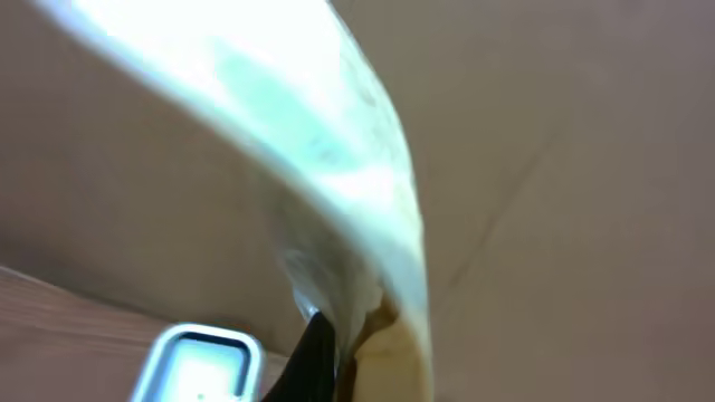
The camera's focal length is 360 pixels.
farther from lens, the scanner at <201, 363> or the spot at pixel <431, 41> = scanner at <201, 363>
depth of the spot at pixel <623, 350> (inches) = 14.5
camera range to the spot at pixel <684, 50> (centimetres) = 21.8
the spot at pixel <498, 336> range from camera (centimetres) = 37.9
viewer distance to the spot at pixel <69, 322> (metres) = 0.376
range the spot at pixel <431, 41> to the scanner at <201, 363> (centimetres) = 30.7
